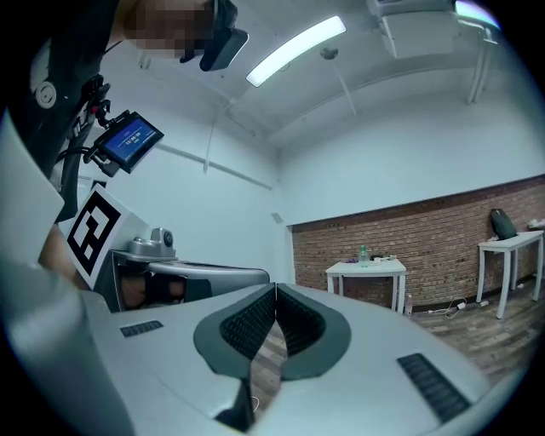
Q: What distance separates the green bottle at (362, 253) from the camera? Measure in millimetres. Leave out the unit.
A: 1206
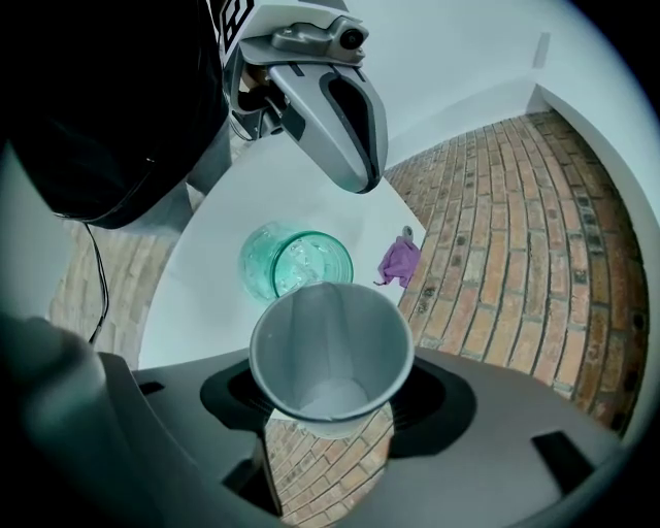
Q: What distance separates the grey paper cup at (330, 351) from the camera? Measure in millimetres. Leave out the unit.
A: 99
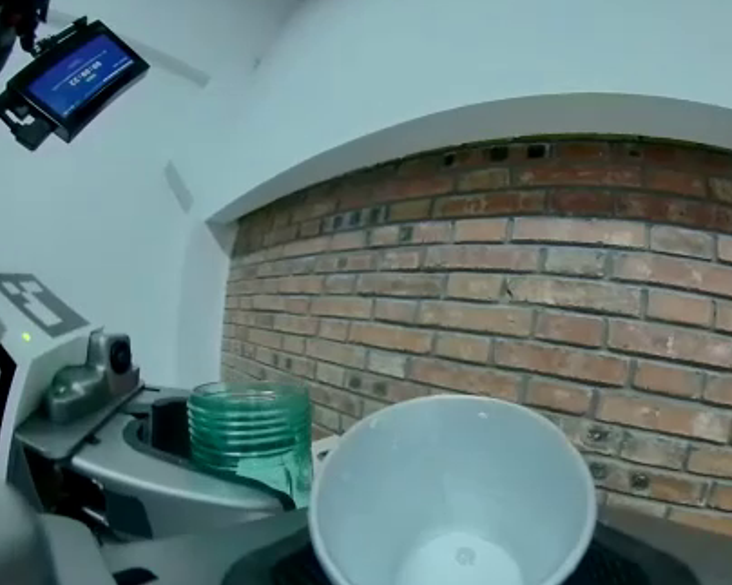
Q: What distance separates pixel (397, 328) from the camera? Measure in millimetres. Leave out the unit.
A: 593
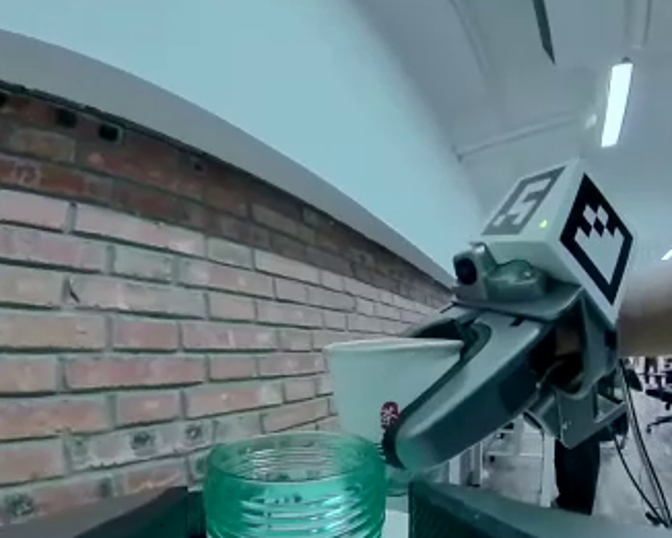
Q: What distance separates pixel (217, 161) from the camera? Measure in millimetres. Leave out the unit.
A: 659
